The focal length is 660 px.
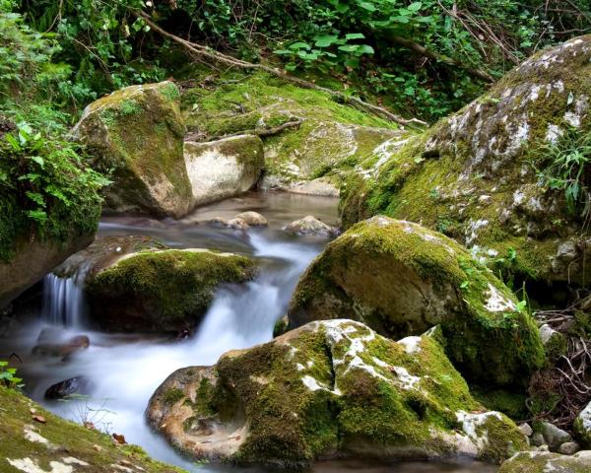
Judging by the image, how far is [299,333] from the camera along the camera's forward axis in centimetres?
363

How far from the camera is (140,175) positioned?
6738 millimetres

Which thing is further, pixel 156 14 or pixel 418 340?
pixel 156 14

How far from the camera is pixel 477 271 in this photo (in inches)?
162

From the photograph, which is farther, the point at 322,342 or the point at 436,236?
the point at 436,236

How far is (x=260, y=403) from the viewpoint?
3.32 m

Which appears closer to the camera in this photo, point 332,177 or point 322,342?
point 322,342

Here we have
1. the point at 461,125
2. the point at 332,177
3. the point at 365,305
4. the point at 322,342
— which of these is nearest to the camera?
the point at 322,342

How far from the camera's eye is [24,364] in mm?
4406

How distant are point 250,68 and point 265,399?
8.98 m

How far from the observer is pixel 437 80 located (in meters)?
12.9

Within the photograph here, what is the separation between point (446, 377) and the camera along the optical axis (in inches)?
142

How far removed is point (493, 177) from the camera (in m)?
5.22

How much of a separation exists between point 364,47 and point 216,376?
9148 millimetres

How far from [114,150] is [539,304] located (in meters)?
4.24

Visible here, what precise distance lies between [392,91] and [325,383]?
9772mm

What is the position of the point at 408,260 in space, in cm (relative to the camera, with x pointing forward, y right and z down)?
(396, 68, 15)

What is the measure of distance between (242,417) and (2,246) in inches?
66.6

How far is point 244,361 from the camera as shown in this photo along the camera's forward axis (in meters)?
3.56

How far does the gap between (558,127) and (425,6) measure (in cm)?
875

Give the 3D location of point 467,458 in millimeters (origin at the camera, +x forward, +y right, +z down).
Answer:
(3240, 850, 1099)

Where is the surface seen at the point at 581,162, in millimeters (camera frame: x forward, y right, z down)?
(4477, 1955, -508)

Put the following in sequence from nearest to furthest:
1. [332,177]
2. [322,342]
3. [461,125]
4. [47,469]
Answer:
[47,469], [322,342], [461,125], [332,177]
